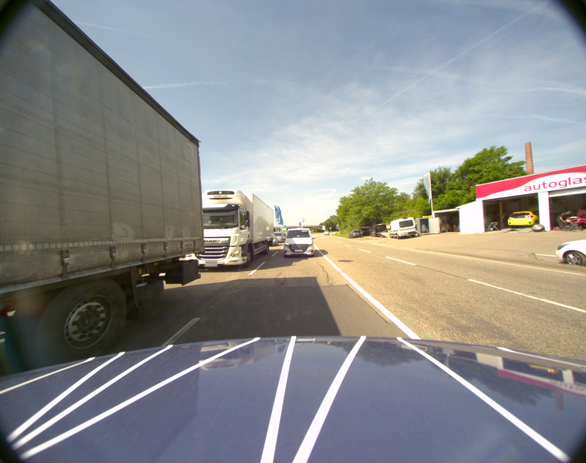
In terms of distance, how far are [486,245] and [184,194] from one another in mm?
19658

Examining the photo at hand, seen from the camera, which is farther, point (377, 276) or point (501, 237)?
point (501, 237)

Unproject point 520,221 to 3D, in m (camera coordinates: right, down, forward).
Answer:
(20.67, -1.11, 18.83)

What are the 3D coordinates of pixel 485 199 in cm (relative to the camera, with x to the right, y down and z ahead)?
(1883, -339, 2021)

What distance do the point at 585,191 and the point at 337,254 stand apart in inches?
740

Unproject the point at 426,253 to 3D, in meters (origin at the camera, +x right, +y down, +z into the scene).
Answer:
(9.47, 1.43, 14.72)

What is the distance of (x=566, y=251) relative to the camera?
24.8 feet

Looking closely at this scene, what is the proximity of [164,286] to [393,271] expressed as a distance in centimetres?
830

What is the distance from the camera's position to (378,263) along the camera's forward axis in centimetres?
1077

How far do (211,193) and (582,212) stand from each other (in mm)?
33923

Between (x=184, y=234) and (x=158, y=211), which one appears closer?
(x=158, y=211)

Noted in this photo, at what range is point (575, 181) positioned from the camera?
15.3m

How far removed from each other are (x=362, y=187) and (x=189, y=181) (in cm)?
4226

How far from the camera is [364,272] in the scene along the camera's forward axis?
27.8ft

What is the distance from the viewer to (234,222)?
9481mm

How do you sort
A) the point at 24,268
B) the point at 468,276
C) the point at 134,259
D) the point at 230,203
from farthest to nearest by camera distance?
the point at 230,203, the point at 468,276, the point at 134,259, the point at 24,268

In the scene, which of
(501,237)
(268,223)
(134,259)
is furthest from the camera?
(501,237)

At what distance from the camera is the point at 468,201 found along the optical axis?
29.4m

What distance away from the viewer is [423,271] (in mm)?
8615

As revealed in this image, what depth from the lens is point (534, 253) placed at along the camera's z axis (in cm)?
1105

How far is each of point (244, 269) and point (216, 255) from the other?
149 centimetres

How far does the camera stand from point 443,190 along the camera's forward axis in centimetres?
3279

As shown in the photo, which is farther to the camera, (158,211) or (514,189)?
(514,189)
